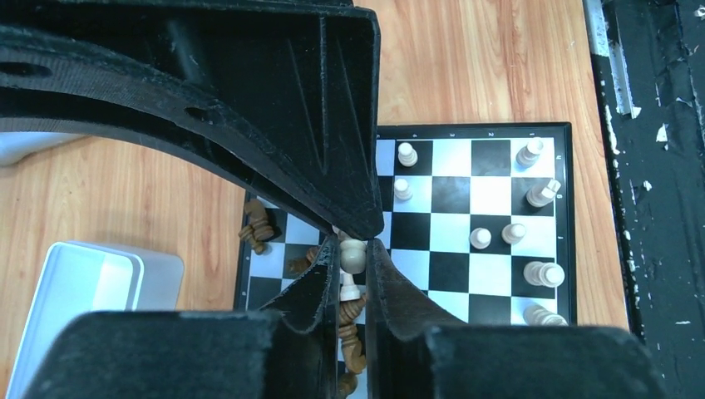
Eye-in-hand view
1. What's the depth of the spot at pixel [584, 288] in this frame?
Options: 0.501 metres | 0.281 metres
0.281 metres
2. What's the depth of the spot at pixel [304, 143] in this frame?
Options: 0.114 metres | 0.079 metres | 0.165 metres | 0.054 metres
0.114 metres
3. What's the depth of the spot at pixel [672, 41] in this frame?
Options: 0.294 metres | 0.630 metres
0.294 metres
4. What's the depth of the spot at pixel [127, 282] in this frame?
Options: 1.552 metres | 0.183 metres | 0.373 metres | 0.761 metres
0.373 metres
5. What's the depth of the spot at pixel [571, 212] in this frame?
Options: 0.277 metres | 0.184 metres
0.277 metres
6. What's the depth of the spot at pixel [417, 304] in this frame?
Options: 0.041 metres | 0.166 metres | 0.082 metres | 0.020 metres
0.082 metres
